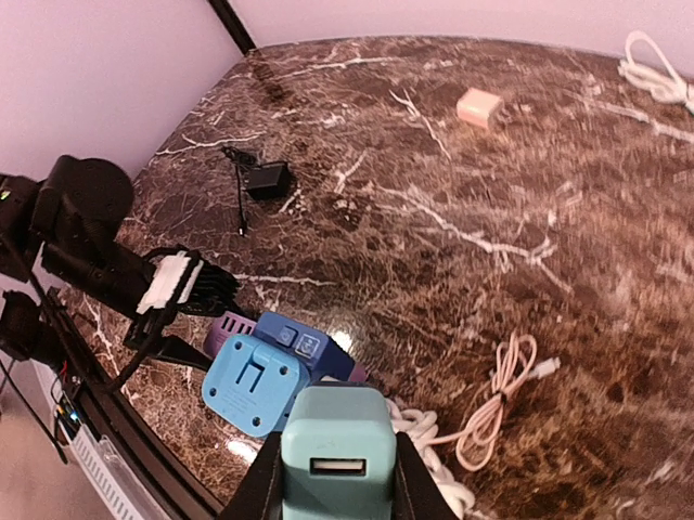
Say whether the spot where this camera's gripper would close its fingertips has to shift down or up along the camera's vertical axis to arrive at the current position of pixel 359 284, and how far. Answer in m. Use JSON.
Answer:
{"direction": "up", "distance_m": 0.030}

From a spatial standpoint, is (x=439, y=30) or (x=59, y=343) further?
(x=439, y=30)

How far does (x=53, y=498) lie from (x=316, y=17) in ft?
3.16

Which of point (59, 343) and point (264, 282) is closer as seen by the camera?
point (264, 282)

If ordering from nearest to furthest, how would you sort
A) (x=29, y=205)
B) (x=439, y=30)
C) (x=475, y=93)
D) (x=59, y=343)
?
(x=29, y=205), (x=475, y=93), (x=59, y=343), (x=439, y=30)

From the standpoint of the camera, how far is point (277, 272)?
398mm

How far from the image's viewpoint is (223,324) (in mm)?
352

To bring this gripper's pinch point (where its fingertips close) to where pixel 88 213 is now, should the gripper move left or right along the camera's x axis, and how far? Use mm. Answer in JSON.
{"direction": "left", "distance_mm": 165}

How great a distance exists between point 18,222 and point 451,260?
0.37m

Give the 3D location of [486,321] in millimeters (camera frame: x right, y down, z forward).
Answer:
(124, 50, 290)

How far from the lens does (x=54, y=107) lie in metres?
0.52

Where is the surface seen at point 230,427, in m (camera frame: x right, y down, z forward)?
(-0.102, 0.160, 0.324)

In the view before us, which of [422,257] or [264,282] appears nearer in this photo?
[422,257]

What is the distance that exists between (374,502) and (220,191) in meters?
0.50

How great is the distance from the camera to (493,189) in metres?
0.35

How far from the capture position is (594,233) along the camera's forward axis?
285 millimetres

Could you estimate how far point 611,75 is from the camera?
14.23 inches

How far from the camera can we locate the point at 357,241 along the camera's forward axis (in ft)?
1.25

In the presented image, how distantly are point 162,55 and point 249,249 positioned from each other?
1.855ft

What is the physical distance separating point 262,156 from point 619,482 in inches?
21.84

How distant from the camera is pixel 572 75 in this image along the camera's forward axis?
385 millimetres

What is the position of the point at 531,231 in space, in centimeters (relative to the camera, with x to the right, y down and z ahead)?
(18.0, -2.8, 31.1)

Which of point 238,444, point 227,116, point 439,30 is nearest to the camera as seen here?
point 238,444

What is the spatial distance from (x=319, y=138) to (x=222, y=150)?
0.15 m

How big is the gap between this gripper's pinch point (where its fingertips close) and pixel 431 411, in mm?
203

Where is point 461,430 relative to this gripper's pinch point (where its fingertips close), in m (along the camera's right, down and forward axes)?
(0.095, 0.078, 0.160)

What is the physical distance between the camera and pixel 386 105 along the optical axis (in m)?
0.47
